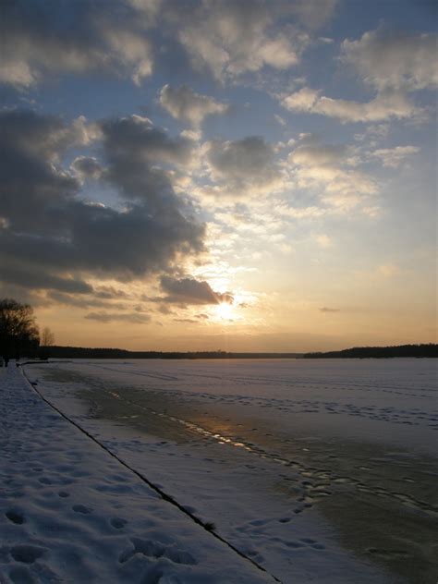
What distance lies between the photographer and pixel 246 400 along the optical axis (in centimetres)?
2097

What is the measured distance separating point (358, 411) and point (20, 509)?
46.2 feet

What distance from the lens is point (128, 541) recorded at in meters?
4.66

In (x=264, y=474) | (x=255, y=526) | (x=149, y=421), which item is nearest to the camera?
(x=255, y=526)

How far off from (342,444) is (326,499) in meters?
4.54

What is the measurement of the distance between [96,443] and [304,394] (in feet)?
54.7

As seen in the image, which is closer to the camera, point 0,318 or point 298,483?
point 298,483

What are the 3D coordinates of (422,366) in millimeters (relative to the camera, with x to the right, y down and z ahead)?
(34576, 12623, 69562)

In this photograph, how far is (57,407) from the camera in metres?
16.4

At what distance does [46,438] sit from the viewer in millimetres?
10102

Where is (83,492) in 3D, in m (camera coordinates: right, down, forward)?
(-2.03, 3.02, 6.16)

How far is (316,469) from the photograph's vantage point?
27.0 ft

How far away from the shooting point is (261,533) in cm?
517

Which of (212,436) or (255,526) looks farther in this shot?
(212,436)

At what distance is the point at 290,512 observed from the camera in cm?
595

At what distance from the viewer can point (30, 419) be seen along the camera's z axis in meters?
13.1

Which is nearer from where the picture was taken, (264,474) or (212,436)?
(264,474)

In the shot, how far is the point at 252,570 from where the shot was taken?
4125 mm

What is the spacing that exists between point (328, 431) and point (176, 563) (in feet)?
29.9

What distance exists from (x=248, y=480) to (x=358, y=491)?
192 cm

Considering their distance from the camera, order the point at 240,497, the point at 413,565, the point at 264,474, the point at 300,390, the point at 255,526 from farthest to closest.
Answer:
the point at 300,390 > the point at 264,474 > the point at 240,497 > the point at 255,526 > the point at 413,565

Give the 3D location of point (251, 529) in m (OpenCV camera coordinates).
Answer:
(0.42, 3.06, 5.27)

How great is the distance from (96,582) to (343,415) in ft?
43.7
